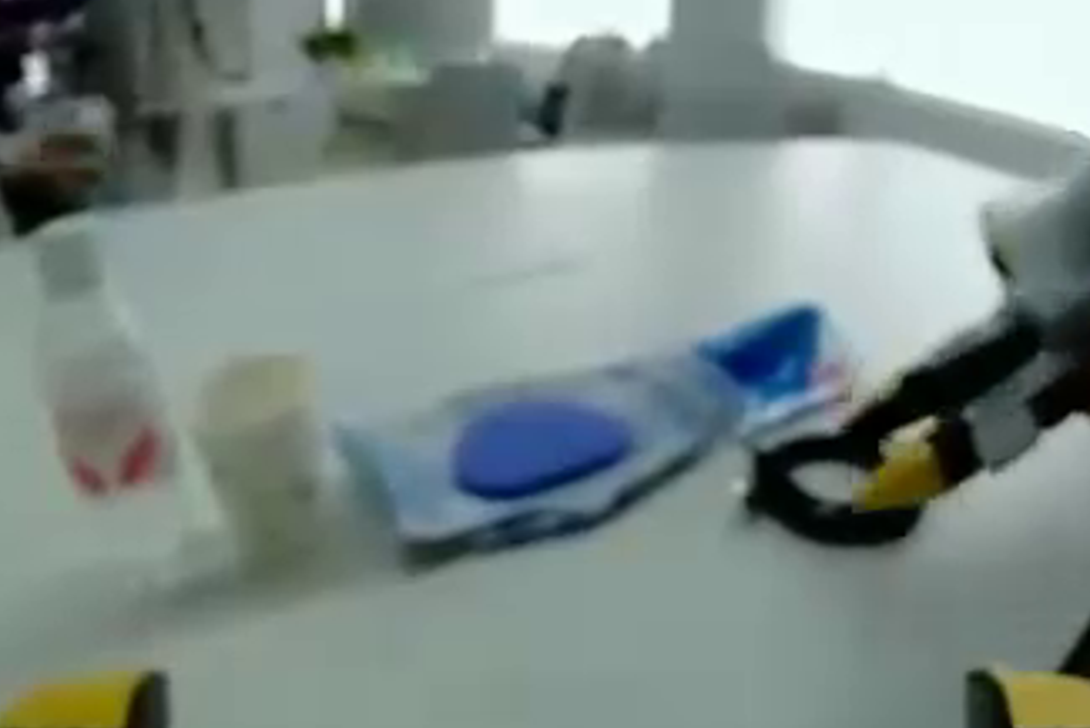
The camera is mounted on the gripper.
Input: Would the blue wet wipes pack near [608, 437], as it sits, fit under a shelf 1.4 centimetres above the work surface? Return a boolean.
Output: False
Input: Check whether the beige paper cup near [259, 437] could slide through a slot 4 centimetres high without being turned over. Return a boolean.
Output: False
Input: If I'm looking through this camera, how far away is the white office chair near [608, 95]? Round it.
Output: About 244 centimetres.
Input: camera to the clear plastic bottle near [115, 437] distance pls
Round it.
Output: About 26 centimetres.
